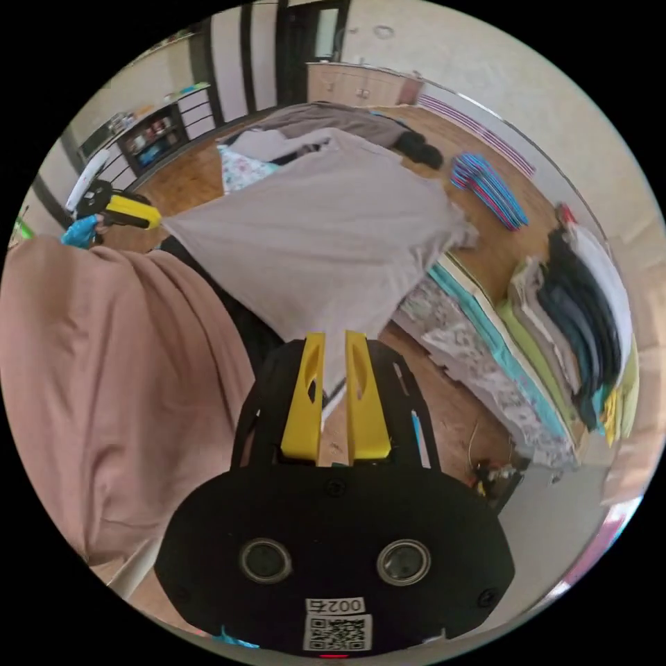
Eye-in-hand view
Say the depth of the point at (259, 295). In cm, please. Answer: I'd say 30.4 cm.
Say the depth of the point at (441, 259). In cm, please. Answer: I'd say 50.1 cm.
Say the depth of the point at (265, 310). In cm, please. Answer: I'd say 29.5 cm.
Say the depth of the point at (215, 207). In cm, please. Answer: I'd say 36.4 cm.
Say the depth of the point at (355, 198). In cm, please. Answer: I'd say 48.4 cm.
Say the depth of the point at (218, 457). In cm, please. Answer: I'd say 18.5 cm.
